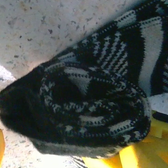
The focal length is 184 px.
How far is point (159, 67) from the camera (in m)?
0.118
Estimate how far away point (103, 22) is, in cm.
10.1
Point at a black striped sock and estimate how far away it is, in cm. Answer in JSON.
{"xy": [96, 100], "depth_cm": 7.8}
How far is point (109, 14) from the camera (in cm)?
9.9
